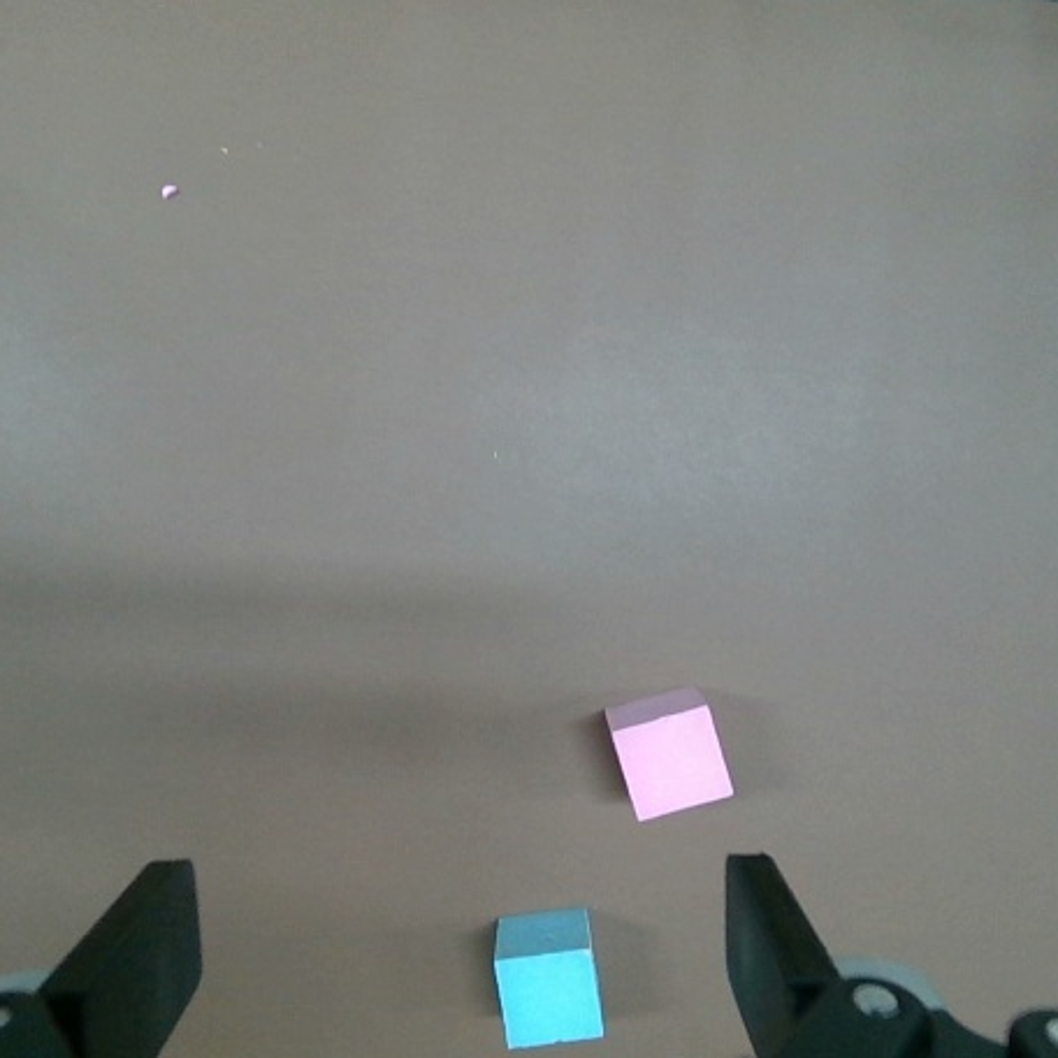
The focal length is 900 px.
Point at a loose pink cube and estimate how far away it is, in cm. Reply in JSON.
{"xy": [669, 757], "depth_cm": 55.0}
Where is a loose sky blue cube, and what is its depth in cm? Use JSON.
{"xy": [548, 977], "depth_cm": 55.6}
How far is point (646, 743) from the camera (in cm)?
55.0
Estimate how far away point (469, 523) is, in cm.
60.0
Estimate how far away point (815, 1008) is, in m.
0.11
